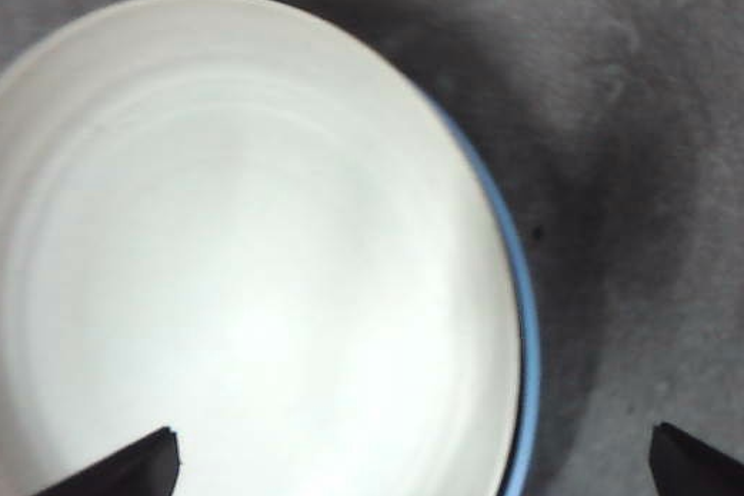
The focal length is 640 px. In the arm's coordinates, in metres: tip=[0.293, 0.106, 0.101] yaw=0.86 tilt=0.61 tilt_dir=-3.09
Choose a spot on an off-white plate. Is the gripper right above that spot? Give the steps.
Off-white plate: pixel (230, 309)
Spot straight below the gripper: (496, 416)
Gap right in the image ≈ -0.099 m
Gap up in the image ≈ 0.027 m
Image right, in the arm's axes = (cos(yaw), sin(yaw)) = (cos(0.86), sin(0.86)) = (0.652, 0.758)
Image up, in the arm's axes = (-sin(yaw), cos(yaw)) = (-0.758, 0.652)
Move = gap right * image right + gap up * image up = -0.099 * (0.652, 0.758) + 0.027 * (-0.758, 0.652) = (-0.085, -0.057) m
Goal = tip + move = (0.293, 0.106) + (-0.085, -0.057) = (0.208, 0.049) m
Distance to move = sqrt((-0.085)^2 + (-0.057)^2) = 0.102 m
Lined up (within 0.02 m)? 0.102 >= 0.02, so no
